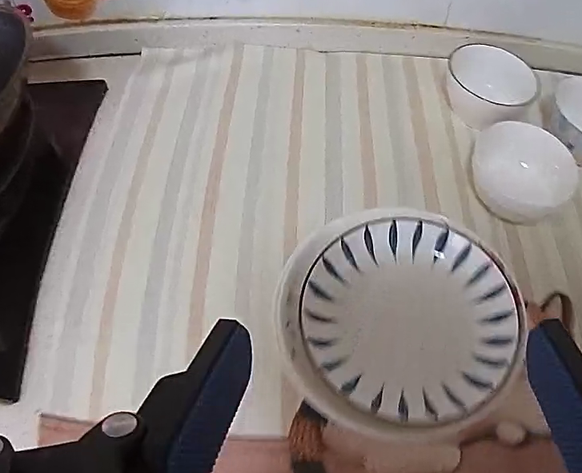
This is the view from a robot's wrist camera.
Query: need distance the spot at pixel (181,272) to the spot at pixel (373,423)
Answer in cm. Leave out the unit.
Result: 22.0
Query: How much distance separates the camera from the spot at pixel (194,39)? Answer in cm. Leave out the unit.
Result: 60.1
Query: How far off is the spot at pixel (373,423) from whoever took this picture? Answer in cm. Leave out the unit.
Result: 33.6
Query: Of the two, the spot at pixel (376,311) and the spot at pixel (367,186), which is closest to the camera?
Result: spot at pixel (376,311)
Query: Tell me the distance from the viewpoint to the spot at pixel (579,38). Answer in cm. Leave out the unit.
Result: 56.9
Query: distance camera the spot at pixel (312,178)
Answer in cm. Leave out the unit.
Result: 50.3
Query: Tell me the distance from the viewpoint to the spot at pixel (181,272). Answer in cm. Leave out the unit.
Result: 44.9
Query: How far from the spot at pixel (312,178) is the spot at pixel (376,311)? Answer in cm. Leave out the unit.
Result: 16.4
